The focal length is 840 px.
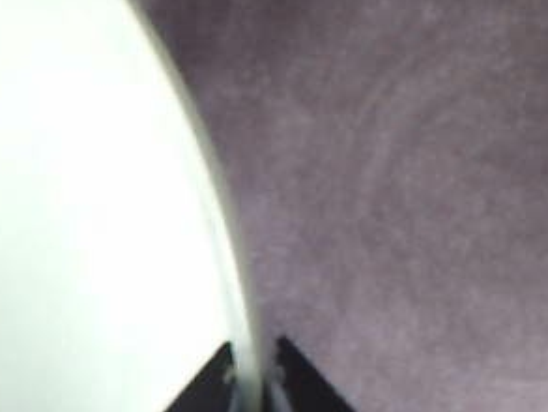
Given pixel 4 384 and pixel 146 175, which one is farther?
pixel 4 384

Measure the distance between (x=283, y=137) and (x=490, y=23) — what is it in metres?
0.082

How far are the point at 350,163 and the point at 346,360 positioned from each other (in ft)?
0.228

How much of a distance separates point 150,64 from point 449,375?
0.201 metres

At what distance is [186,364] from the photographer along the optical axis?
14.7cm

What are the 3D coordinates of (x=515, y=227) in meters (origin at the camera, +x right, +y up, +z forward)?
(0.078, -0.007, 0.276)

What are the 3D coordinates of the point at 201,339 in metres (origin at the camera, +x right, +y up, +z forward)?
(-0.013, -0.023, 0.144)

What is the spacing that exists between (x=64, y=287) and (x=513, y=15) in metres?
0.184

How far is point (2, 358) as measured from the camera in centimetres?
17.3

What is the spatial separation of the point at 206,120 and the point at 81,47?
0.587 ft

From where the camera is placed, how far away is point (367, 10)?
0.978 ft

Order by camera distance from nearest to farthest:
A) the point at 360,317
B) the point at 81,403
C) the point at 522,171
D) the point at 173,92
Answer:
the point at 173,92 < the point at 81,403 < the point at 522,171 < the point at 360,317

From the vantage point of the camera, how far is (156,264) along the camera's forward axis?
148 millimetres

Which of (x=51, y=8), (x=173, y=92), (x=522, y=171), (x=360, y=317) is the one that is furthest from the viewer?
(x=360, y=317)

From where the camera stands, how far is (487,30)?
0.925 feet

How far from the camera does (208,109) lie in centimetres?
32.2

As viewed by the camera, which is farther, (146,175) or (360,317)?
(360,317)

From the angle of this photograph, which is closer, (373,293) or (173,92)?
(173,92)

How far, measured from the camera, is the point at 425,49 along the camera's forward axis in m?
0.290

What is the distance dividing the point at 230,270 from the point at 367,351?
0.188 metres

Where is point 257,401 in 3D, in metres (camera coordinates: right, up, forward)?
(-0.002, -0.027, 0.115)

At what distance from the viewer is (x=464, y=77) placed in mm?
284

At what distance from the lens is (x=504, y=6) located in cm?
28.0
